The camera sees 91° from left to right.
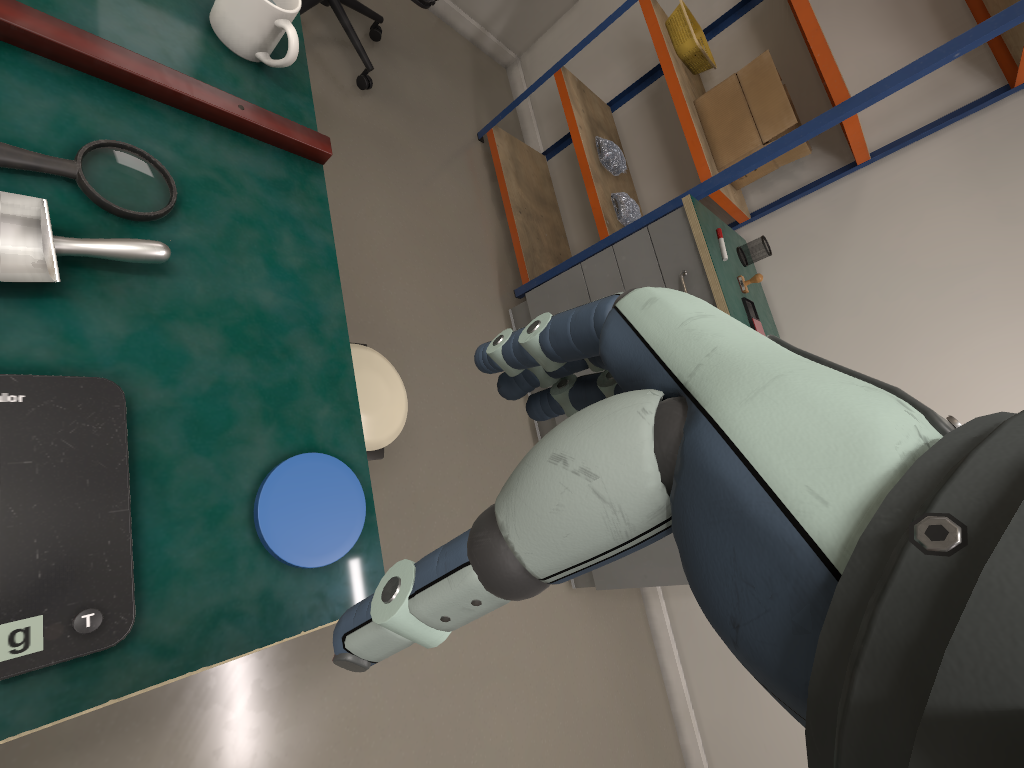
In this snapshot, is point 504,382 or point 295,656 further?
point 295,656

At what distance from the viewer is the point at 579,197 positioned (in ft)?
8.687

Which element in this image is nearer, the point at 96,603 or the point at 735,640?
the point at 735,640

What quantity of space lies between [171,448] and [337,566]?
20.7 cm

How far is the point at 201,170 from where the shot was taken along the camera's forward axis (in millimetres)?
580

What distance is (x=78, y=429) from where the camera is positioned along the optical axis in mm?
412

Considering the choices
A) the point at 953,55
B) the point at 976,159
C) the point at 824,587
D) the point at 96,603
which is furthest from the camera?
the point at 976,159

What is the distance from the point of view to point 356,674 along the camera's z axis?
127.4 cm

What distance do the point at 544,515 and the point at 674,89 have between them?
217.0 cm

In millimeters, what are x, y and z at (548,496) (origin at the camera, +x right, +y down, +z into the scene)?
(6, 19, 84)

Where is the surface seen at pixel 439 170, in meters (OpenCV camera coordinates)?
(-0.316, -0.931, 2.196)

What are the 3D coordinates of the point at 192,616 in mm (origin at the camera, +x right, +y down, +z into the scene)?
(-282, 205, 445)

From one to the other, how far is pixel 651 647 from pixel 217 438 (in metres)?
2.290

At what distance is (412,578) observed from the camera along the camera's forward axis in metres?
0.105

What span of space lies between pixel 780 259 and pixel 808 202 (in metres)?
0.229

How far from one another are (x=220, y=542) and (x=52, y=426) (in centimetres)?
16.6

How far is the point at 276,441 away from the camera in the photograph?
1.796 ft

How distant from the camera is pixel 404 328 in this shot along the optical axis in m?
1.758

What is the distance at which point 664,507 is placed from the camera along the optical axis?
0.078m

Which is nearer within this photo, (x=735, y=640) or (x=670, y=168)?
(x=735, y=640)

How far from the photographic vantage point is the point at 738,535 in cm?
6.2

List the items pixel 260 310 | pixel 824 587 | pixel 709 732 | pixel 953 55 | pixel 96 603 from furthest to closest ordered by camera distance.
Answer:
1. pixel 709 732
2. pixel 953 55
3. pixel 260 310
4. pixel 96 603
5. pixel 824 587

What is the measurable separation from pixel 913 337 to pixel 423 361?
1.698 m
